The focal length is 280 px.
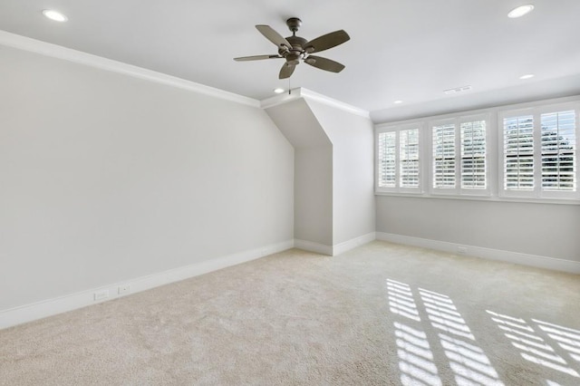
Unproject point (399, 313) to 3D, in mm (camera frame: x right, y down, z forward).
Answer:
(1093, 1211, 2812)

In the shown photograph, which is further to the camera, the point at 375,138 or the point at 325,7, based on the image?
the point at 375,138

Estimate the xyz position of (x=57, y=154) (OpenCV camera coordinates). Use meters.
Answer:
(-2.31, -0.38, 2.79)

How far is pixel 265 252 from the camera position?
4832mm

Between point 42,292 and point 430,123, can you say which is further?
point 430,123

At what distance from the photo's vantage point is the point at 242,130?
445 cm

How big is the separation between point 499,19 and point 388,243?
4125 mm

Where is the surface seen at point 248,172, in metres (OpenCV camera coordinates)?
(-0.67, -0.33, 4.57)

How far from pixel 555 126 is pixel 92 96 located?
5.96 meters

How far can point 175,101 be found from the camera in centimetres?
363

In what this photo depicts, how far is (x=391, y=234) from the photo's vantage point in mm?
5750

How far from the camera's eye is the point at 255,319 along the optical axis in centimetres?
271

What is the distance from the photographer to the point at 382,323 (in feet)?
8.61

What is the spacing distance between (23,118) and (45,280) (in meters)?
1.56

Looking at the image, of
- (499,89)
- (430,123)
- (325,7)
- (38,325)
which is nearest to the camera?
(325,7)

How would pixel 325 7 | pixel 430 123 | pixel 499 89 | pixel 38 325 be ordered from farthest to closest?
pixel 430 123 → pixel 499 89 → pixel 38 325 → pixel 325 7

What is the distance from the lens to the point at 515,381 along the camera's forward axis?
1.88m

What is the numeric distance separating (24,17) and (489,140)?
584 centimetres

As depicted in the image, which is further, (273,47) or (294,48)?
(273,47)

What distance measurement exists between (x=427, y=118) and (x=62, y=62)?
537 centimetres

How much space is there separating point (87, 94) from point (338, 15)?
2652mm

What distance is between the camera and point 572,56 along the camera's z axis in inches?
118

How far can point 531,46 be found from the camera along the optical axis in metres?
2.76
